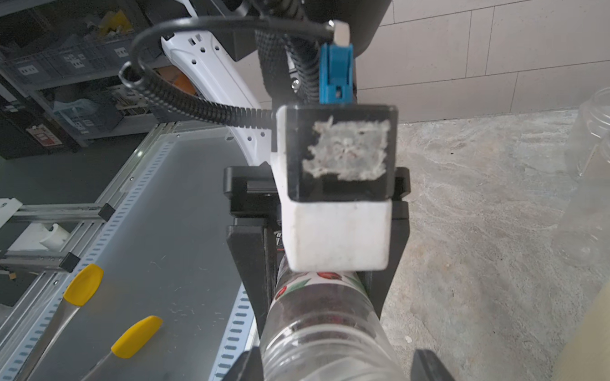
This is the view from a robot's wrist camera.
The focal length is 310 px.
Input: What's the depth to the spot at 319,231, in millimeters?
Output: 90mm
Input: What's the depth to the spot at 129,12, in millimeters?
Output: 373mm
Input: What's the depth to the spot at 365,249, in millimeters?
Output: 91mm
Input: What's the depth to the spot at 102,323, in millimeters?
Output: 544mm
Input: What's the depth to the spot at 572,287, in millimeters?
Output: 359mm
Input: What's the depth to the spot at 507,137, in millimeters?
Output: 549mm
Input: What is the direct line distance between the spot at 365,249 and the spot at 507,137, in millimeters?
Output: 600mm
